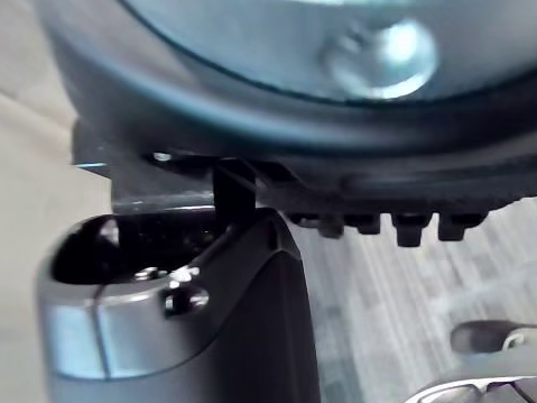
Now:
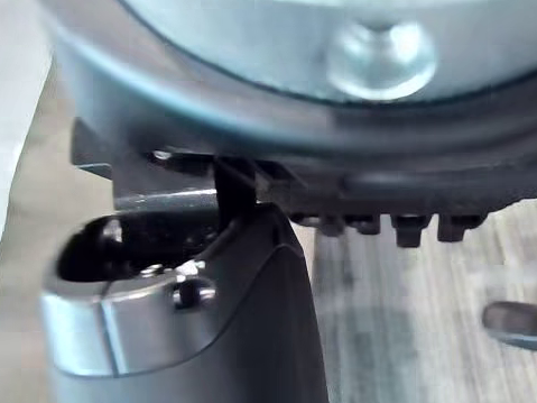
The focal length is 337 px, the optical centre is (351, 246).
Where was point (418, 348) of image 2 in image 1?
[395, 386]
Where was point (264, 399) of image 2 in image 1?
on the gripper
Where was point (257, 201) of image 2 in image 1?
on the gripper
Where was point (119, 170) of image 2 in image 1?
on the gripper
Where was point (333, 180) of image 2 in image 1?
on the gripper
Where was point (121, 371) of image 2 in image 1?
moved
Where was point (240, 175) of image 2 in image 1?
on the gripper
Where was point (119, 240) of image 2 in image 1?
on the gripper
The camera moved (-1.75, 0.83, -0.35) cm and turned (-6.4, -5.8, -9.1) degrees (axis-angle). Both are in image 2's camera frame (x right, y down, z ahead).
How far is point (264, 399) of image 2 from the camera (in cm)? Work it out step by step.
In image 1: it moves with the camera, so can't triangulate
Depth by eye ≈ 5.7 cm
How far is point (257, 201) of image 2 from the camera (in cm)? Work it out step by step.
In image 1: it moves with the camera, so can't triangulate
Depth by eye ≈ 7.0 cm
